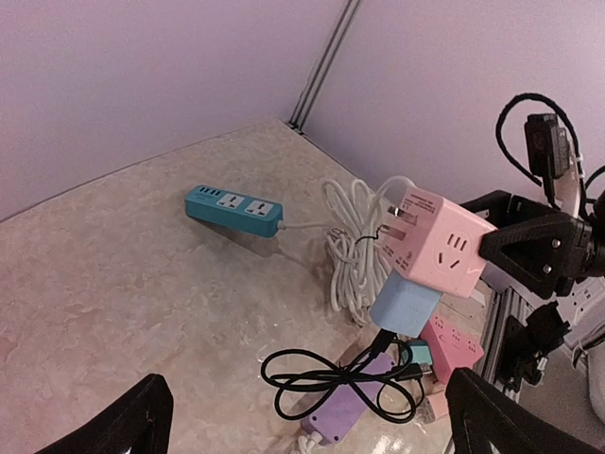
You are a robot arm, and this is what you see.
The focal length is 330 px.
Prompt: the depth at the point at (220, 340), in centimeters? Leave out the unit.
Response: 40.5

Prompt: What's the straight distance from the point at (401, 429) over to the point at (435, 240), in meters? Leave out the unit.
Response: 0.341

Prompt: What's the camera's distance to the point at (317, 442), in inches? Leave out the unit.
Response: 13.5

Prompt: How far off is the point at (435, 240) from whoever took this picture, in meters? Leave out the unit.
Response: 0.207

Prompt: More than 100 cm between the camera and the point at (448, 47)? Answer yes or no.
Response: no

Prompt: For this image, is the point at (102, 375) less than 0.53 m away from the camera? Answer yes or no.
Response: yes

